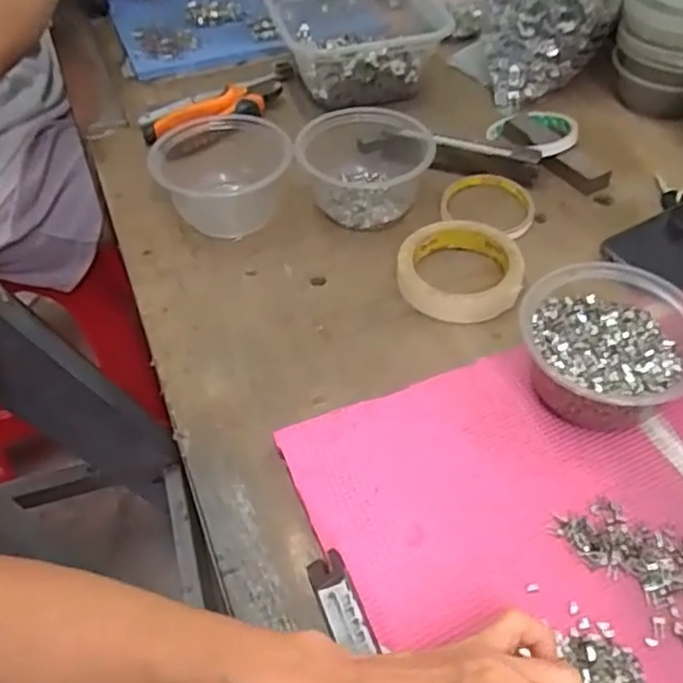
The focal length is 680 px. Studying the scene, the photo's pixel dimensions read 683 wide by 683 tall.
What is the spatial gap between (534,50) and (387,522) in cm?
52.5

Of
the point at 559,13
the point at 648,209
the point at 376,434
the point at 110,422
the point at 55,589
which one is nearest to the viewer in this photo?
the point at 55,589

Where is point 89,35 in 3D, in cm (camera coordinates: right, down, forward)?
(-28.4, -34.8, 80.1)

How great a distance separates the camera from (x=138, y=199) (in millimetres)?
630

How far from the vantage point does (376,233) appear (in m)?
0.592

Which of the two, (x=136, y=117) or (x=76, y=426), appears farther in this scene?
(x=76, y=426)

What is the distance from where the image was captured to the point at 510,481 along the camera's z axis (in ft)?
1.365

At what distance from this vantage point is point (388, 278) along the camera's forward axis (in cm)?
54.8

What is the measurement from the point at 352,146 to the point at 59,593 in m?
0.446

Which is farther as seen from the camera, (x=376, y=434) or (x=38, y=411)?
(x=38, y=411)

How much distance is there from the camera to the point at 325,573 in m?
0.385

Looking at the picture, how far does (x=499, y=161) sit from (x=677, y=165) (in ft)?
0.606

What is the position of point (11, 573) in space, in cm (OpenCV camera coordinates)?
(-16.1, 11.4, 34.6)

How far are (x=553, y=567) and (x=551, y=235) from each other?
1.021ft

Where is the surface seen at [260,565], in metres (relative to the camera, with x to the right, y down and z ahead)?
(-0.047, 0.130, 0.401)

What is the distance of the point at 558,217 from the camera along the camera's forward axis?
1.972ft

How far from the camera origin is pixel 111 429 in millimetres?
927

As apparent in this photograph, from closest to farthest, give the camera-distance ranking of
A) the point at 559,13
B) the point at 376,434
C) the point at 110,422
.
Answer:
the point at 376,434, the point at 559,13, the point at 110,422

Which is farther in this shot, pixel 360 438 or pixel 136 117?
pixel 136 117

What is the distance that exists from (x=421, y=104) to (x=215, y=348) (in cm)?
39.1

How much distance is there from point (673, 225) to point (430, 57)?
307 millimetres

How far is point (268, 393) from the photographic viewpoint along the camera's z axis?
483 mm

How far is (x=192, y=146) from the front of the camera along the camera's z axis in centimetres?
65.7
